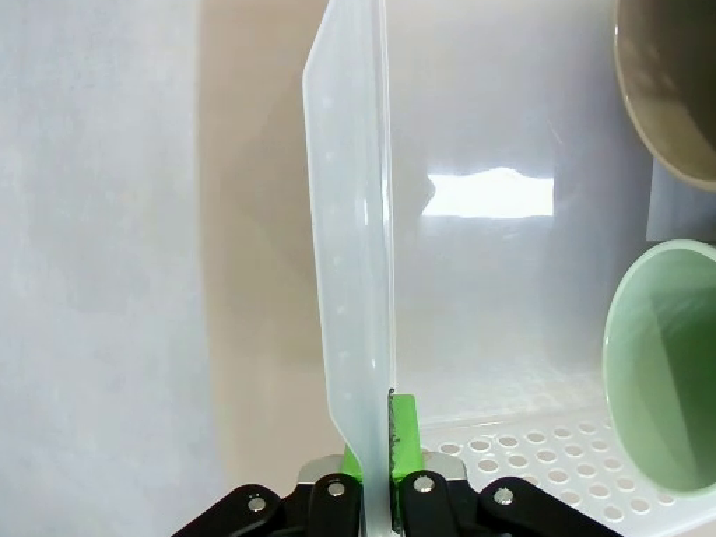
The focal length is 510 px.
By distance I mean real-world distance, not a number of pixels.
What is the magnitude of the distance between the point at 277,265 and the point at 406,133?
0.252 feet

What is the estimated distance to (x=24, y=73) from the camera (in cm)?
89.0

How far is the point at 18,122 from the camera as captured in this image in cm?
92.1

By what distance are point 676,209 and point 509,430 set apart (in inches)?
5.06

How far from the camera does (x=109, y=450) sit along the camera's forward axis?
3.866 feet

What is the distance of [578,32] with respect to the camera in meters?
0.179

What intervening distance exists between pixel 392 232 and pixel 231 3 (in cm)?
11.3

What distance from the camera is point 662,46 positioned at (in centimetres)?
15.3

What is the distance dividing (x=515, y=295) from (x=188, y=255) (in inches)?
35.89

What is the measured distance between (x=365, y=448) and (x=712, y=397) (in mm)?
142

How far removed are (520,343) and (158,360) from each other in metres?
1.033

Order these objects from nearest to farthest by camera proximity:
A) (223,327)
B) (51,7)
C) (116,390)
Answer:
(223,327), (51,7), (116,390)

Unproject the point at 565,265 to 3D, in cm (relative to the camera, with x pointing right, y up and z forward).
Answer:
(9.1, 0.2, 21.0)

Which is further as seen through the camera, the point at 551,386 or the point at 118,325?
the point at 118,325

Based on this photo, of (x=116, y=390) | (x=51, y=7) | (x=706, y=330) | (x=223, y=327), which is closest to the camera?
(x=706, y=330)

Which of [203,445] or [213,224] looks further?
[203,445]

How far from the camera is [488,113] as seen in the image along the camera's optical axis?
189mm

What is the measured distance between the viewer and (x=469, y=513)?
0.093 m

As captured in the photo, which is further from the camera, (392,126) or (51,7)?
(51,7)

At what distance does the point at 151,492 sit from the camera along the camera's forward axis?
4.017ft

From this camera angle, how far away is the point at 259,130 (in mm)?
196

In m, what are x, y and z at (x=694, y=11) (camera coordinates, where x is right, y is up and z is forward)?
(0.127, 0.098, 0.144)

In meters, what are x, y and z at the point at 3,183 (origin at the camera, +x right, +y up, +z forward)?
(-0.817, 0.200, 0.960)
